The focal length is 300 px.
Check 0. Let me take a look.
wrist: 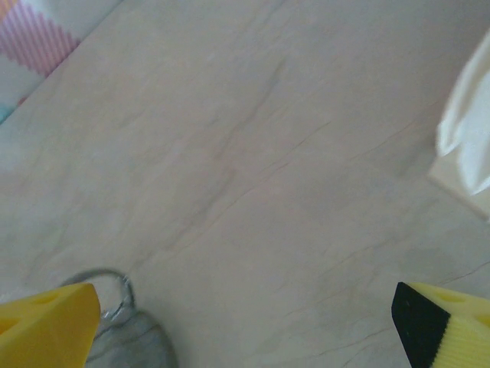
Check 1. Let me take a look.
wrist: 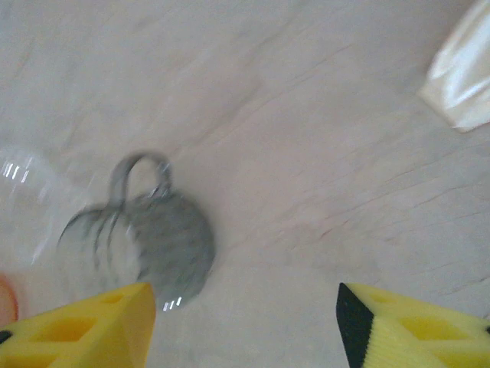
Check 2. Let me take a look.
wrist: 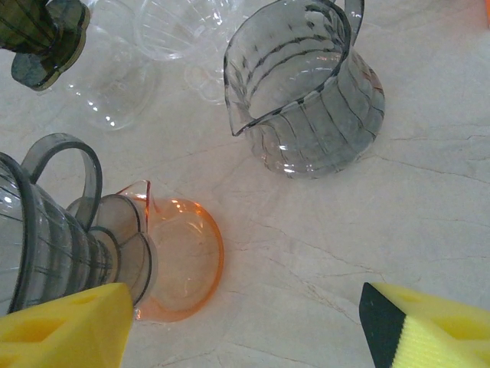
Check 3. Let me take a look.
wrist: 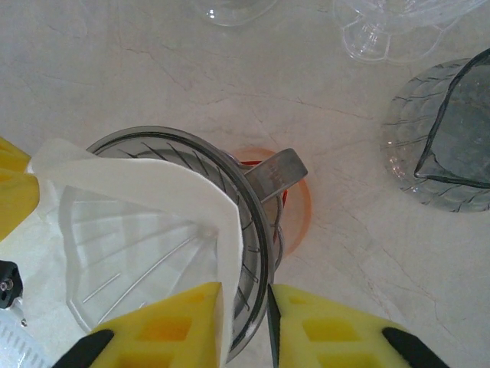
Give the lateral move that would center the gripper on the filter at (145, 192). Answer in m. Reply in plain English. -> Looks like 0.04m left.
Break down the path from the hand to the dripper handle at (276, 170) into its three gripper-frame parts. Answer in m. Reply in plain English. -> About 0.01m right, 0.02m up and 0.04m forward.
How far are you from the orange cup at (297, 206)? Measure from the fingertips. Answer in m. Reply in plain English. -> The fingertips are 0.18m from the orange cup at (297, 206).
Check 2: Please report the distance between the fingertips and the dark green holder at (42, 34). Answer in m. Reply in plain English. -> Close to 0.28m.
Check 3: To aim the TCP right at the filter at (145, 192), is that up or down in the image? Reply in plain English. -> Shift up.
